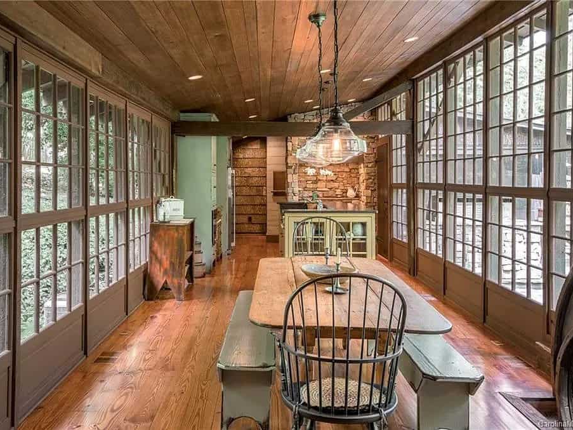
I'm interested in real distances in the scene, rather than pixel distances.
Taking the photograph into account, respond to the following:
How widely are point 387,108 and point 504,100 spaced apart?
166 inches

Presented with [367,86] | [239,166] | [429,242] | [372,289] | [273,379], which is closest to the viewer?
[273,379]

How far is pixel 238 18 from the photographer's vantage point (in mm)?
3338

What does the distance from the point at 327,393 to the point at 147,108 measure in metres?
4.24

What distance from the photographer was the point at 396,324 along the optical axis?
211 cm

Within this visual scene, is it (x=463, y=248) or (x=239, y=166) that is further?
(x=239, y=166)

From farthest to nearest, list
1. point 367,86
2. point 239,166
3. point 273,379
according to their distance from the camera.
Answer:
1. point 239,166
2. point 367,86
3. point 273,379

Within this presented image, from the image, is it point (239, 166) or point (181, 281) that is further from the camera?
point (239, 166)

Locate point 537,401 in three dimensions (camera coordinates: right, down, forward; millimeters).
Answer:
(1522, 1127, 2722)

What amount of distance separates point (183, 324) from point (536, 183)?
3338mm

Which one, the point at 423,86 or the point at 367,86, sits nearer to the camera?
the point at 423,86

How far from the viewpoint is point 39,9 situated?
2.49 m

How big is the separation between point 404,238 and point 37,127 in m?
5.66

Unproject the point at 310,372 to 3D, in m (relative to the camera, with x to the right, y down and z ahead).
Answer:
(0.17, 1.09, 3.11)

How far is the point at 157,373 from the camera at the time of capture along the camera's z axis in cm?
312

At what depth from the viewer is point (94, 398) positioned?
2.75 meters

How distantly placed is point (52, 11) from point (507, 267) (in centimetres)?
403

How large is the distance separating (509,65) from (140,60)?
10.7 feet

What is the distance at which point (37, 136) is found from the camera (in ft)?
9.01

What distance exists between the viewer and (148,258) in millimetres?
5256

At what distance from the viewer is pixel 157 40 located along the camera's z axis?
11.3 ft

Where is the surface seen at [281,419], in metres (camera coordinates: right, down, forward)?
(-0.03, 1.16, 2.53)

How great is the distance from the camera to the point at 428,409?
7.19 ft
